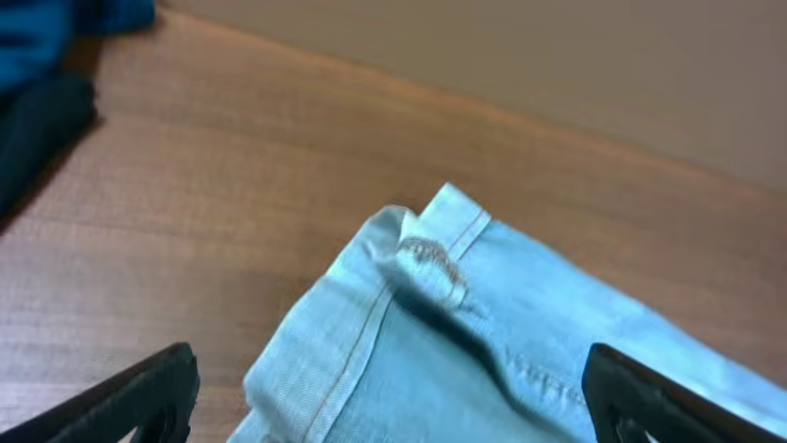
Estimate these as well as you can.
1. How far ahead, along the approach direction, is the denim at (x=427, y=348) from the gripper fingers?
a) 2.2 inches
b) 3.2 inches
b
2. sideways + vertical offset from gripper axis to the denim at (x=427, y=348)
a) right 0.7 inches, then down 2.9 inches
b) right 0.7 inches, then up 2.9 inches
a
